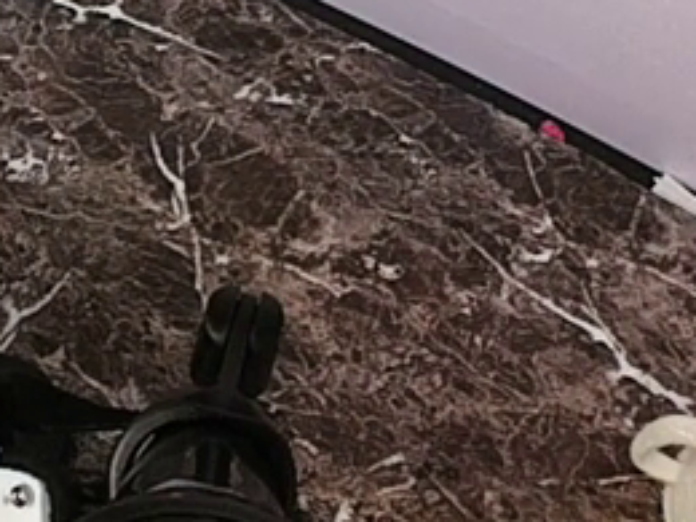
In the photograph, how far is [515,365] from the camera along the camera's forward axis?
58.1 centimetres

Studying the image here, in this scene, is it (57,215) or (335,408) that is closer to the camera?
(335,408)

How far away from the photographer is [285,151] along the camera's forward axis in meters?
0.644

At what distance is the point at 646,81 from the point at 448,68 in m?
0.156

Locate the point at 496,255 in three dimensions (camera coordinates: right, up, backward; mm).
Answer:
(101, 3, -620)

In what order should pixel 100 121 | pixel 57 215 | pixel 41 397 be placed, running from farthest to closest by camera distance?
1. pixel 100 121
2. pixel 57 215
3. pixel 41 397

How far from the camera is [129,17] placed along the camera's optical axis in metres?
0.696

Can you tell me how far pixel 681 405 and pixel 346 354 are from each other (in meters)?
0.225

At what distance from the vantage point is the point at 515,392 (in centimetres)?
57.2

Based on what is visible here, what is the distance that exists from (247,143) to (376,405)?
0.693ft

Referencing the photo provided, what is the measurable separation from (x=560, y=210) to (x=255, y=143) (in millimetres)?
223

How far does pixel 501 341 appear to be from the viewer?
589 mm

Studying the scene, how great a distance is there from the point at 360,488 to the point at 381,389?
0.065 metres

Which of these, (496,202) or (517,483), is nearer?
(517,483)

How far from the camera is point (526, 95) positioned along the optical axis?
27.79 inches

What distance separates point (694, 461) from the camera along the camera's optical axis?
51.6 cm

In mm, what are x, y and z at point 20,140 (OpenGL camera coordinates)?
(-234, 85, -624)

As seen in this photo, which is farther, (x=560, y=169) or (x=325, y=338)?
(x=560, y=169)

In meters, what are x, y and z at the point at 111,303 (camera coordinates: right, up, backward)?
(-0.150, -0.028, -0.570)

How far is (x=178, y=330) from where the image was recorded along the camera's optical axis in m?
0.567

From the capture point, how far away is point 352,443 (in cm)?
54.3

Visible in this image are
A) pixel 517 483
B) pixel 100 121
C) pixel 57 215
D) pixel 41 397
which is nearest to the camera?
pixel 41 397

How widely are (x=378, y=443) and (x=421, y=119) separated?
0.821 feet
